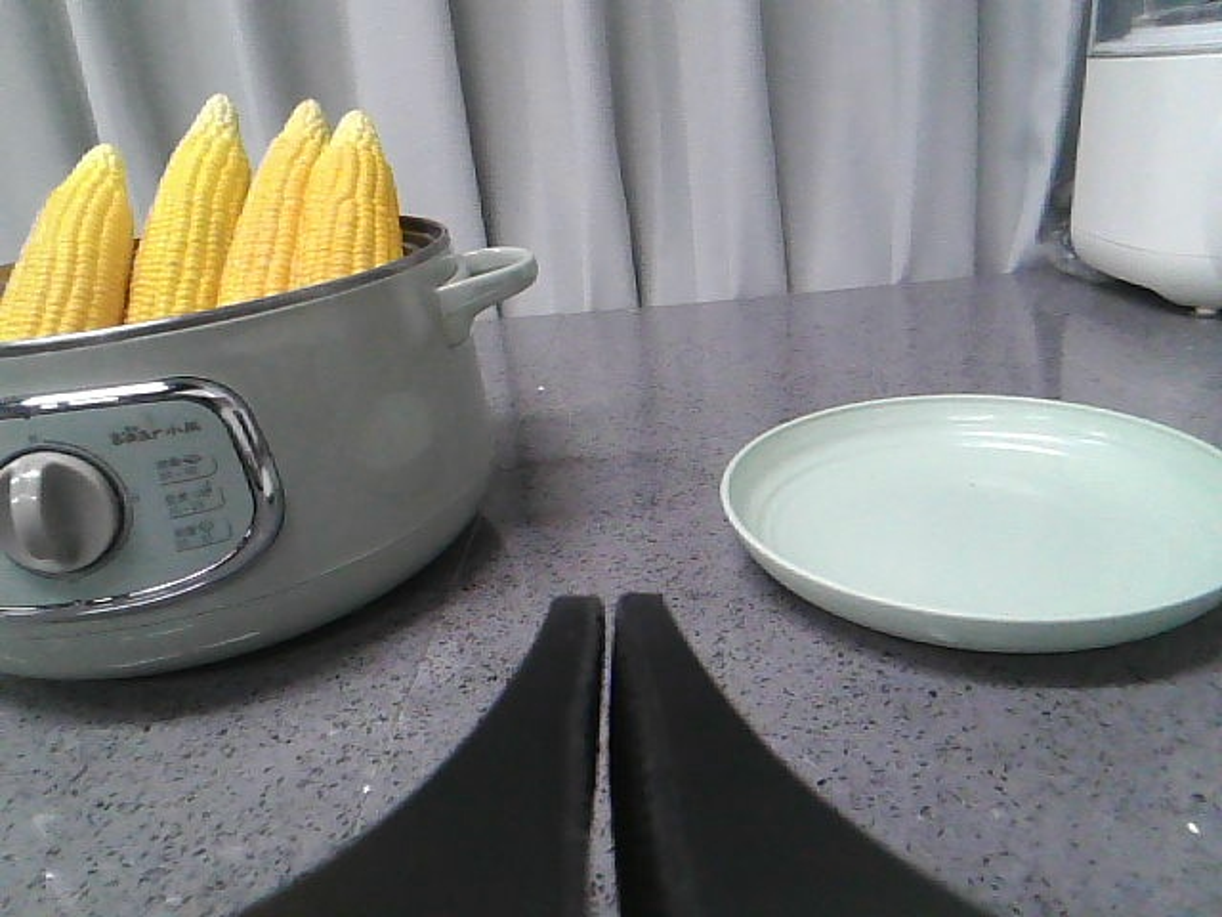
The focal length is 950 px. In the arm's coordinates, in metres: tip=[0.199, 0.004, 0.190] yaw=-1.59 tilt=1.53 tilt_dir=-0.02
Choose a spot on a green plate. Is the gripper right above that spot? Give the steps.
Green plate: at (986, 516)
Going straight down, the gripper lands: below the image
Error right in the image ≈ 0.145 m
Error up in the image ≈ 0.244 m
Image right, in the arm's axes = (cos(yaw), sin(yaw)) = (cos(-1.59), sin(-1.59)) = (-0.019, -1.000)
Image up, in the arm's axes = (-sin(yaw), cos(yaw)) = (1.000, -0.019)
Move = error right × image right + error up × image up = 0.145 × (-0.019, -1.000) + 0.244 × (1.000, -0.019) = (0.241, -0.150) m
New position = tip + move = (0.199, 0.004) + (0.241, -0.150) = (0.440, -0.146) m
Length of the move = √(0.241² + (-0.150)²) = 0.284 m
Lined up (within 0.02 m)? 0.284 ≥ 0.02, so no
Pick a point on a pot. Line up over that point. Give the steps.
Pot: at (365, 438)
Going straight down, the gripper lands: below the image
Error right in the image ≈ -0.090 m
Error up in the image ≈ 0.212 m
Image right, in the arm's axes = (cos(yaw), sin(yaw)) = (cos(-1.59), sin(-1.59)) = (-0.019, -1.000)
Image up, in the arm's axes = (-sin(yaw), cos(yaw)) = (1.000, -0.019)
Move = error right × image right + error up × image up = -0.090 × (-0.019, -1.000) + 0.212 × (1.000, -0.019) = (0.214, 0.086) m
New position = tip + move = (0.199, 0.004) + (0.214, 0.086) = (0.413, 0.090) m
Length of the move = √(0.214² + 0.086²) = 0.231 m
Already lined up (within 0.02 m)? 0.231 ≥ 0.02, so no
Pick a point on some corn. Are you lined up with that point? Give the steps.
Corn: at (212, 213)
Going straight down, the gripper lands: below the image
Error right in the image ≈ -0.185 m
Error up in the image ≈ 0.365 m
Image right, in the arm's axes = (cos(yaw), sin(yaw)) = (cos(-1.59), sin(-1.59)) = (-0.019, -1.000)
Image up, in the arm's axes = (-sin(yaw), cos(yaw)) = (1.000, -0.019)
Move = error right × image right + error up × image up = -0.185 × (-0.019, -1.000) + 0.365 × (1.000, -0.019) = (0.369, 0.178) m
New position = tip + move = (0.199, 0.004) + (0.369, 0.178) = (0.568, 0.182) m
Length of the move = √(0.369² + 0.178²) = 0.410 m
Lined up (within 0.02 m)? 0.410 ≥ 0.02, so no
